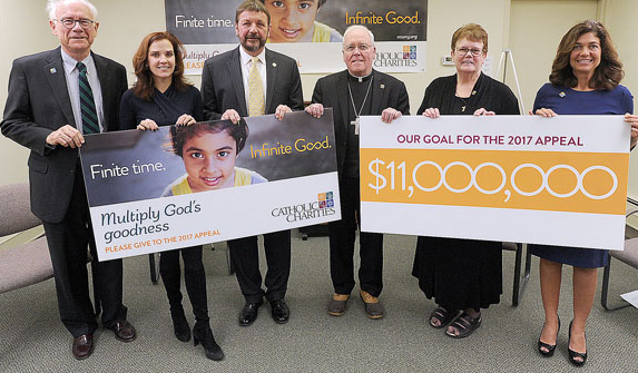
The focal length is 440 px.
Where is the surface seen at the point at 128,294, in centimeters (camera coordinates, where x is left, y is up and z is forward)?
(129, -73, 300)

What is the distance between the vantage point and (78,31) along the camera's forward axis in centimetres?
200

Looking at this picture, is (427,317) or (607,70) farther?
(427,317)

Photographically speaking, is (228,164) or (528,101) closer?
(228,164)

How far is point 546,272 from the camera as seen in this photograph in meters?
2.19

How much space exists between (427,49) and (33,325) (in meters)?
4.35

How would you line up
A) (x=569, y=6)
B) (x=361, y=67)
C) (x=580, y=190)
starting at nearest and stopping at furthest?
(x=580, y=190)
(x=361, y=67)
(x=569, y=6)

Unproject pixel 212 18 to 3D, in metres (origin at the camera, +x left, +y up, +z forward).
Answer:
(1.16, 1.83, 4.80)

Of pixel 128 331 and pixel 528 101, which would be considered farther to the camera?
pixel 528 101

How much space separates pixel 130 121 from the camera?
2098 mm

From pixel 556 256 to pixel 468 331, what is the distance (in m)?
0.64

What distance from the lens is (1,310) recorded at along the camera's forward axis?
282 centimetres

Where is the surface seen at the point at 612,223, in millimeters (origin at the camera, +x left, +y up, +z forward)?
(-1276, -159, 1903)

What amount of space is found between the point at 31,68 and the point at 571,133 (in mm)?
2417

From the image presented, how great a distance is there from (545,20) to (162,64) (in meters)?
4.55

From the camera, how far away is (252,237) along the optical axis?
2506 millimetres

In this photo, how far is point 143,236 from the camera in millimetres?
2042

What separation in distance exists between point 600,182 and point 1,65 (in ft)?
14.4

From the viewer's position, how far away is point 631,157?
14.7ft

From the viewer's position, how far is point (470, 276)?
2326 millimetres

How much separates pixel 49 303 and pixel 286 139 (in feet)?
6.54

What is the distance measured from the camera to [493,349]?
2292 millimetres

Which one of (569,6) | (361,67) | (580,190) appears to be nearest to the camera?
(580,190)
